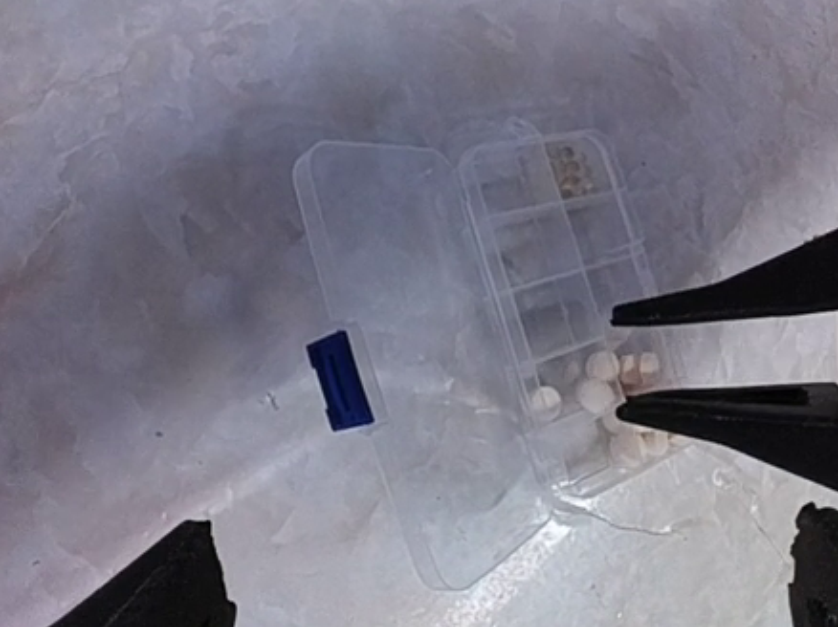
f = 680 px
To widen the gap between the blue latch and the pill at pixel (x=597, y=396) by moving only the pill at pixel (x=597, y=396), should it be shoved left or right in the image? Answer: right
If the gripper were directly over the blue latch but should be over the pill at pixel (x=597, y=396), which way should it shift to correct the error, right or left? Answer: right
